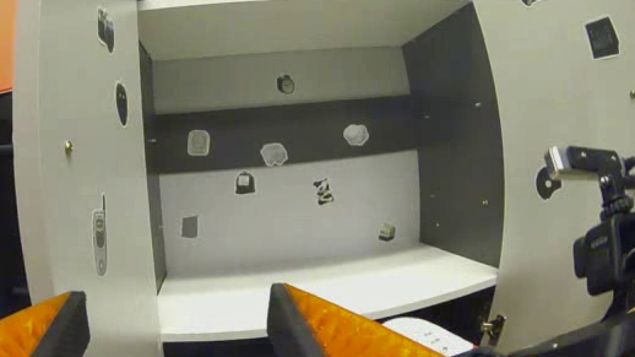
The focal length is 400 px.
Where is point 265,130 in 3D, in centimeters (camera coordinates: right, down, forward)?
(-9.1, -9.5, 67.9)

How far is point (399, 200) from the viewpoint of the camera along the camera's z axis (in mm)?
783

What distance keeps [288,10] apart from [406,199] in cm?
47.4

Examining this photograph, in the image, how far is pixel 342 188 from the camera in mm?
741

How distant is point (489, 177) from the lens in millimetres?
558

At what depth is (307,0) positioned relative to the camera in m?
0.472

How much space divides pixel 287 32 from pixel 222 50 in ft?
0.393

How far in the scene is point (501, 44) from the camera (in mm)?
482

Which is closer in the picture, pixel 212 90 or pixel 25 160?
pixel 25 160

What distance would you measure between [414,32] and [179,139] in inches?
18.86

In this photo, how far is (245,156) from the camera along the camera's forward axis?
67.7 centimetres

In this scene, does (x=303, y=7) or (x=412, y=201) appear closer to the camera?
(x=303, y=7)

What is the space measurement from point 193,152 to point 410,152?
0.417 meters

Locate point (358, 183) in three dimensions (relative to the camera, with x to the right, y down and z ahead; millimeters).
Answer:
(79, 12, 749)

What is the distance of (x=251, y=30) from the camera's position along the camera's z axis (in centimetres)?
54.4

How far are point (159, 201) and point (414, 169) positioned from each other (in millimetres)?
492

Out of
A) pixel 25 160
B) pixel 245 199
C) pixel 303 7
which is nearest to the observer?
pixel 25 160

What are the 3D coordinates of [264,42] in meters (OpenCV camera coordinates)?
(-0.079, -0.252, 0.606)

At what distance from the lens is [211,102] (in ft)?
2.114

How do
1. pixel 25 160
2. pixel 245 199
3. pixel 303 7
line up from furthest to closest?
pixel 245 199 → pixel 303 7 → pixel 25 160

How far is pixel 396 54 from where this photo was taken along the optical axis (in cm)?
73.3

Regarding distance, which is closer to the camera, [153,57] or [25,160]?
[25,160]

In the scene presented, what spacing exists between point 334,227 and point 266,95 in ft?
1.010
